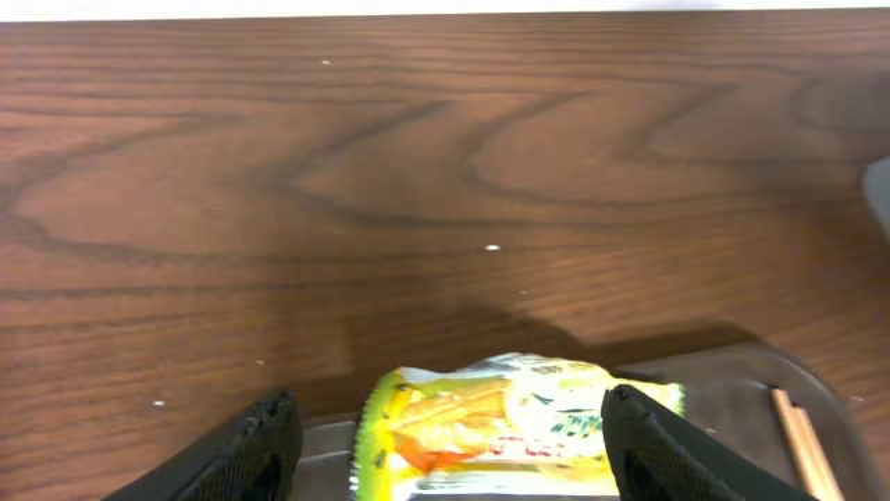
If the robot turned its wrist camera as little as possible so that the brown serving tray at (727, 376) ended up dead centre, would it turn left or right?
a) right
b) left
Answer:
a
If the camera had to face the brown serving tray at (727, 376) squarely, which way would it rotate, right or left?
a) right
b) left
Answer:
a
